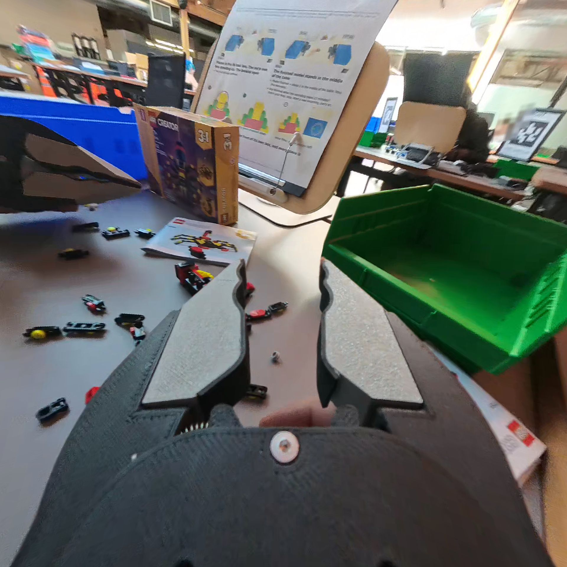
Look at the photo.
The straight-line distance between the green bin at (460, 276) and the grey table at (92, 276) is 50.0 cm.
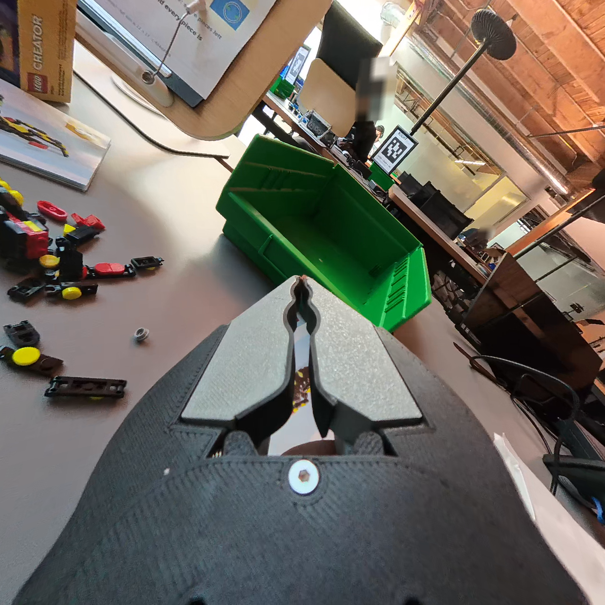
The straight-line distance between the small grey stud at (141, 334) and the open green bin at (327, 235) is 39.1 cm.
